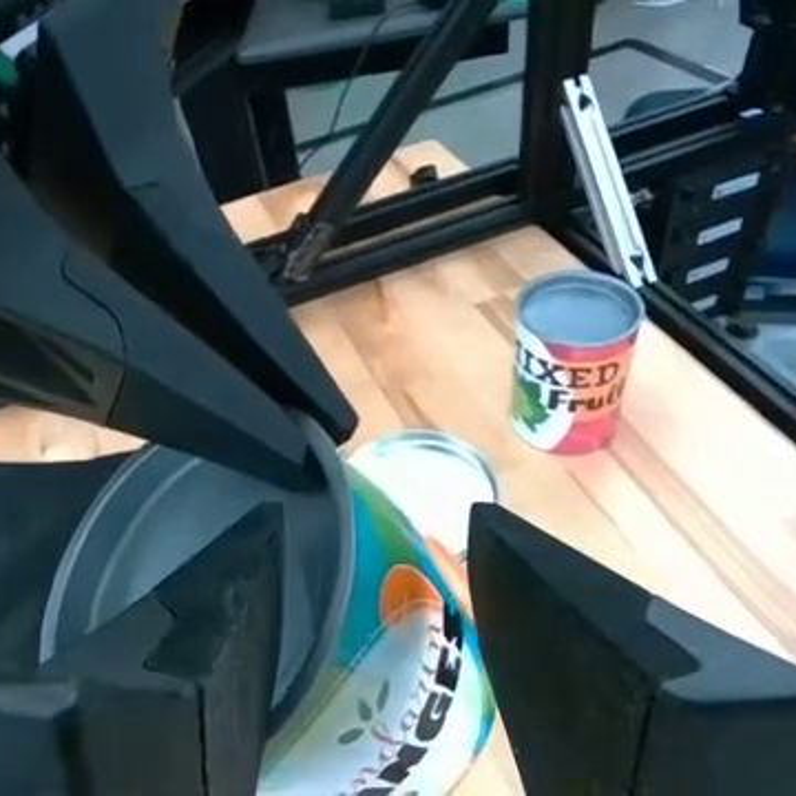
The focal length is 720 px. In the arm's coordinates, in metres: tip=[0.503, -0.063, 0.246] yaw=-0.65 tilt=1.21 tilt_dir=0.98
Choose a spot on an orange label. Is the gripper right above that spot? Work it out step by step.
Orange label: at (368, 609)
Going straight down, the gripper lands at: (373, 530)
Error right in the picture ≈ -0.002 m
Error up in the picture ≈ -0.014 m
Picture right, in the arm's axes = (cos(yaw), sin(yaw)) = (cos(-0.65), sin(-0.65)) = (0.796, -0.605)
Picture up, in the arm's axes = (-sin(yaw), cos(yaw)) = (0.605, 0.796)
Move = error right * picture right + error up * picture up = -0.002 * (0.796, -0.605) + (-0.014) * (0.605, 0.796) = (-0.010, -0.010) m
Goal = tip + move = (0.503, -0.063) + (-0.010, -0.010) = (0.493, -0.073) m
Length of the move = sqrt((-0.010)^2 + (-0.010)^2) = 0.014 m
Lined up (within 0.02 m)? 0.014 < 0.02, so yes
